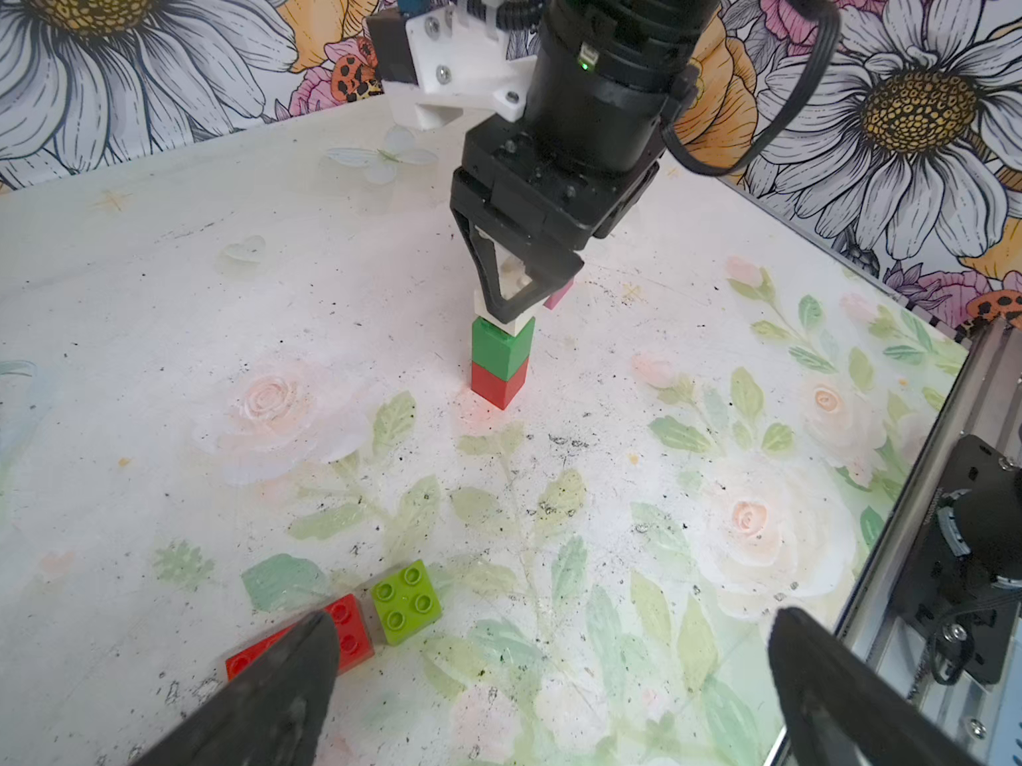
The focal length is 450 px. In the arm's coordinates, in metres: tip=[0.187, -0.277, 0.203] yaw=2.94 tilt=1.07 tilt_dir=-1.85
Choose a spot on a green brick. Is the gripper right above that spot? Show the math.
Green brick: pixel (407, 603)
Where the gripper would land: (510, 681)
Gap right in the image: about -0.060 m
Gap up in the image: about 0.034 m
Image right, in the arm's axes = (cos(yaw), sin(yaw)) = (cos(2.94), sin(2.94)) = (-0.980, 0.200)
Image up, in the arm's axes = (-sin(yaw), cos(yaw)) = (-0.200, -0.980)
Move = gap right * image right + gap up * image up = -0.060 * (-0.980, 0.200) + 0.034 * (-0.200, -0.980) = (0.052, -0.045) m
Goal = tip + move = (0.187, -0.277) + (0.052, -0.045) = (0.239, -0.322) m
Distance to move = sqrt(0.052^2 + (-0.045)^2) = 0.069 m
Lined up (within 0.02 m)? 0.069 >= 0.02, so no
